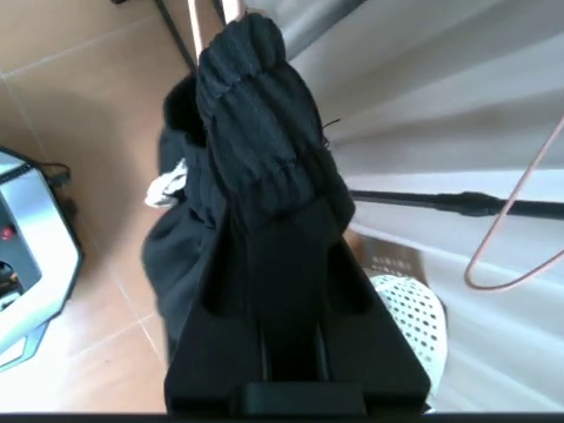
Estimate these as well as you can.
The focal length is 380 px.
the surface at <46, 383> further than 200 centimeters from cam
No
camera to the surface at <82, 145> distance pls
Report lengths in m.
It's roughly 1.088 meters from the lens.
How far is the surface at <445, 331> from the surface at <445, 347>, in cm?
It comes to 4.7 centimeters.
